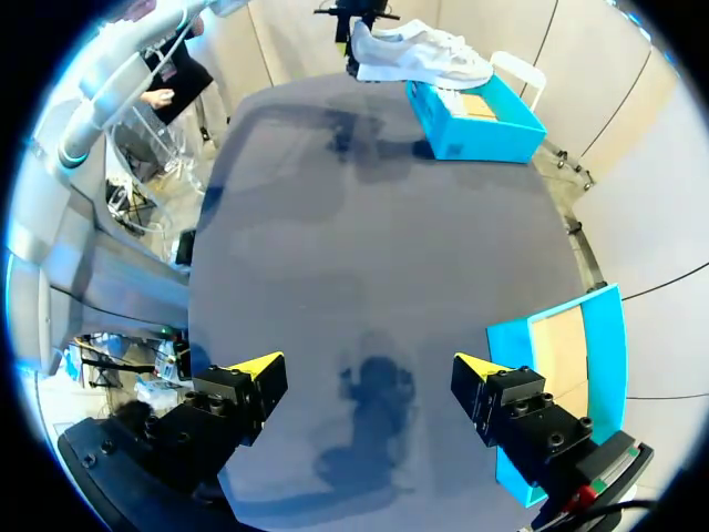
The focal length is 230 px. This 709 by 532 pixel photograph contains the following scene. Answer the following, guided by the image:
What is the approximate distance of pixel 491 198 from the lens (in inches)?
19.17

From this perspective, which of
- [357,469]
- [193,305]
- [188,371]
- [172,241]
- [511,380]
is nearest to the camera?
[511,380]

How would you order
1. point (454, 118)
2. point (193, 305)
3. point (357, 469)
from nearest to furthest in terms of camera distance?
point (357, 469) → point (454, 118) → point (193, 305)

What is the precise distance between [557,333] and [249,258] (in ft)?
2.32

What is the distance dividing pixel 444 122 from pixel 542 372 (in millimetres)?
585

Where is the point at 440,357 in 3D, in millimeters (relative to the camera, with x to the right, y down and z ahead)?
(128, 155, 393)

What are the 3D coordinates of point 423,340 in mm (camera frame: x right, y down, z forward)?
(97, 123, 404)

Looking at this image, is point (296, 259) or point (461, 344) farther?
point (296, 259)

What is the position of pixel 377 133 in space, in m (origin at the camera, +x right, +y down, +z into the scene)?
(0.019, -0.377, 0.553)

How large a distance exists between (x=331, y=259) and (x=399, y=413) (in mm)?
320

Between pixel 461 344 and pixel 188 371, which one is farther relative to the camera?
pixel 188 371

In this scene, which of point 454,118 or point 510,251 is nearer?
point 454,118

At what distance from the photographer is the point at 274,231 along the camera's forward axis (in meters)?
0.47

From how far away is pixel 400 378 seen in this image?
38.5cm

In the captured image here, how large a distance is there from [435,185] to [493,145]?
19.8 centimetres

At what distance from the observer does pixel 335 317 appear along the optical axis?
16.53 inches

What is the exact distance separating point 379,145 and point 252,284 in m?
0.45

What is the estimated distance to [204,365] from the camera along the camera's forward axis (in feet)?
1.28

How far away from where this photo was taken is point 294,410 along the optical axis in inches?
14.52

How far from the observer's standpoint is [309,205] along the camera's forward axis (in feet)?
1.60

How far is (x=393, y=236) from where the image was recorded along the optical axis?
46.2 centimetres

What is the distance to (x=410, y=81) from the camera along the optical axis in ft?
1.76

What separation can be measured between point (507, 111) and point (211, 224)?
928mm
